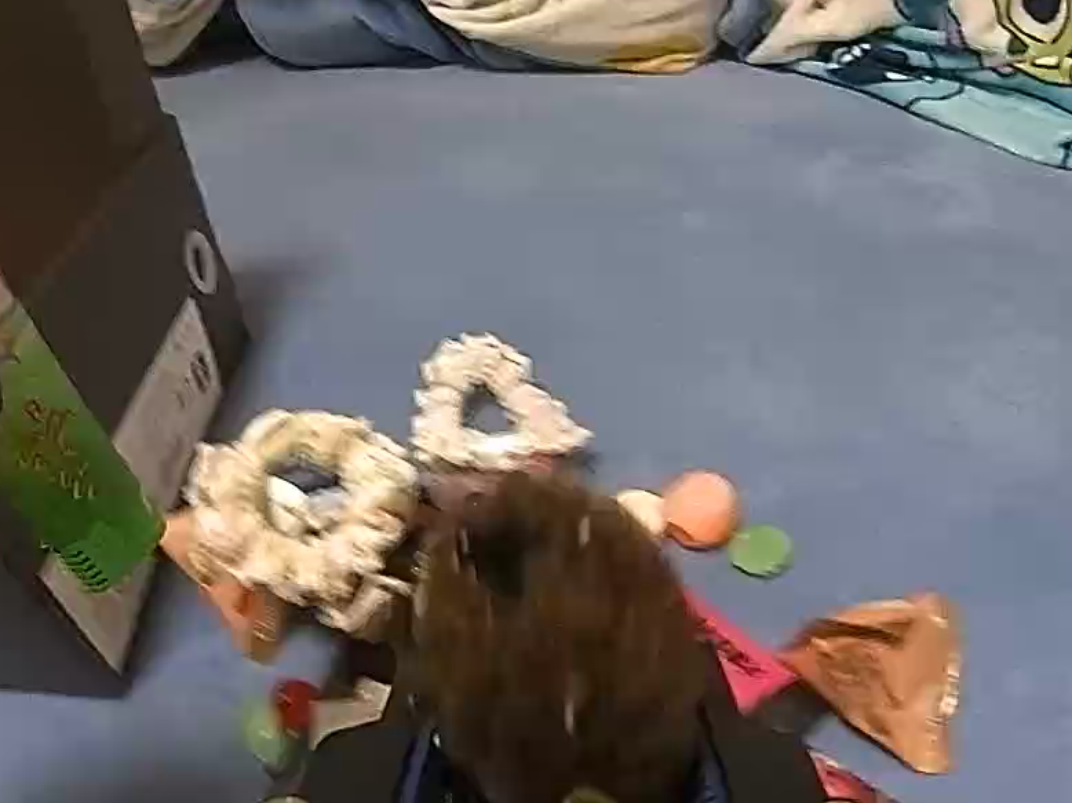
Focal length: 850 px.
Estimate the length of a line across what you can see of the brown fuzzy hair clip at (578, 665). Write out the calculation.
Real size: about 3.3 cm
Edges: (440, 734), (687, 611)
Apparent size = sqrt((687 - 440)^2 + (734 - 611)^2) = 276 px
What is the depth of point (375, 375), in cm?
36.2
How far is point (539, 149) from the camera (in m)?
0.51
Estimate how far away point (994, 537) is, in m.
0.26
